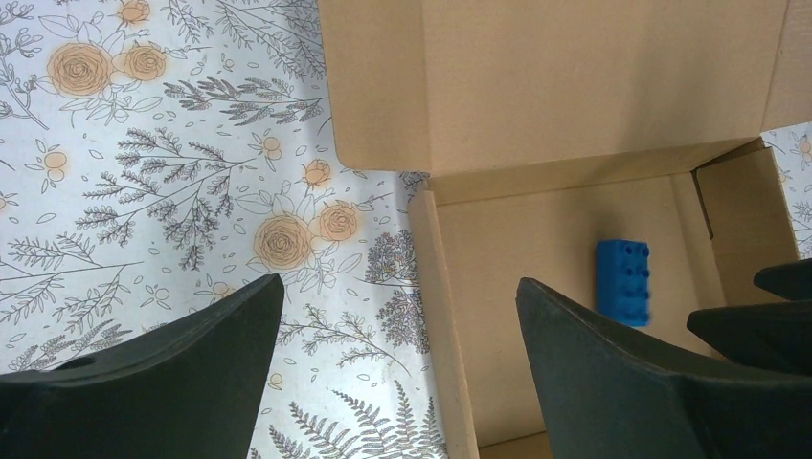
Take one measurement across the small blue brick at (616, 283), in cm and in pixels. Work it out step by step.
Actual size ≈ 3.6 cm
Endpoints: (597, 283), (647, 283)
Size in the image = 647 - 597 = 50 px
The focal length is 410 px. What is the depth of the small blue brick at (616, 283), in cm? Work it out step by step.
Distance = focal length × actual size / size in the image = 410 × 3.6 / 50 = 29.5 cm
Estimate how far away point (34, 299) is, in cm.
25.9
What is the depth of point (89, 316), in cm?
26.3
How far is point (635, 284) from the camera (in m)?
0.302
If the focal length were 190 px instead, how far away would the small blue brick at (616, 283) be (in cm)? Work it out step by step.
Distance = focal length × actual size / size in the image = 190 × 3.6 / 50 = 13.7 cm
